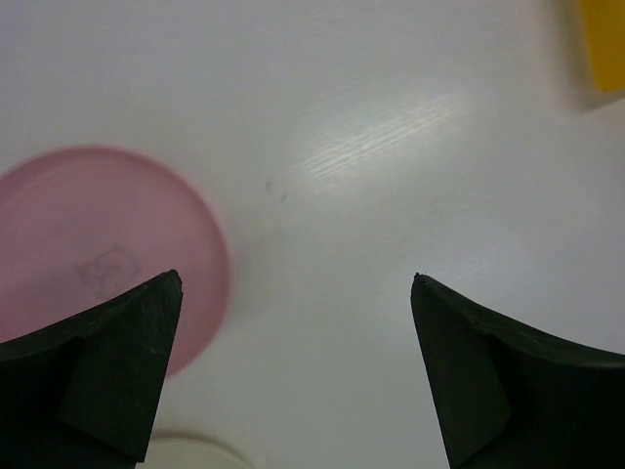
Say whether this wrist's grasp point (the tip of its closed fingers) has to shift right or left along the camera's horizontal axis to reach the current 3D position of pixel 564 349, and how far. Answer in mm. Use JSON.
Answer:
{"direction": "right", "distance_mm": 55}

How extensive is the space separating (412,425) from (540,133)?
0.315 metres

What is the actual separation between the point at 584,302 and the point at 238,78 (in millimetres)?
408

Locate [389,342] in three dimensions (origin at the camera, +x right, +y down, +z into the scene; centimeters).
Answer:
(7.0, 10.4, 36.9)

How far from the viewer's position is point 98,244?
31.0 cm

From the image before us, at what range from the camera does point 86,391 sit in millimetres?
85

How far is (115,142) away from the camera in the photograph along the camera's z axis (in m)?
0.304

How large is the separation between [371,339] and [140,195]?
0.795 ft

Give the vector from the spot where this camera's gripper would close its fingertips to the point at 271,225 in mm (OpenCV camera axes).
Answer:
(-32, -27, 186)

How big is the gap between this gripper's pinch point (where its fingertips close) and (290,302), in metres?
0.203

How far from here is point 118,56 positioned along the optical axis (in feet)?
0.971

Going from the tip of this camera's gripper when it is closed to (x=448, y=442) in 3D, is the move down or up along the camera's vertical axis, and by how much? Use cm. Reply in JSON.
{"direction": "down", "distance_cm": 4.2}

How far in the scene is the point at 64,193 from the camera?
0.980ft

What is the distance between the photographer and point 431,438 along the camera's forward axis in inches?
15.43

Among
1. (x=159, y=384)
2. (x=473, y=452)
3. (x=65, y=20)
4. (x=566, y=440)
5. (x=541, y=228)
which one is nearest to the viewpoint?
(x=566, y=440)

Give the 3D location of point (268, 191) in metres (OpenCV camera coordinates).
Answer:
(-0.042, -0.037, 0.330)

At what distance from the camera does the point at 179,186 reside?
1.018 ft

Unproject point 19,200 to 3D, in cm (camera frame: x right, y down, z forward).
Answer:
(-22.8, -2.6, 29.1)

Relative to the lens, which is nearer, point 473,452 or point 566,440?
point 566,440

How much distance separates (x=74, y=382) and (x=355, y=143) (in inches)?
11.53

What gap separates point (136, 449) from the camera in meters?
0.109

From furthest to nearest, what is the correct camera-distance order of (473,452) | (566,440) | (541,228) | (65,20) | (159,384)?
(541,228)
(65,20)
(159,384)
(473,452)
(566,440)

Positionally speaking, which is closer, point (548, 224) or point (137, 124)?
point (137, 124)

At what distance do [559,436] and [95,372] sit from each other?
9.6cm

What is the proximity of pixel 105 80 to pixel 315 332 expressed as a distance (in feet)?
0.899

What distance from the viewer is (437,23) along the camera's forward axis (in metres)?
0.334
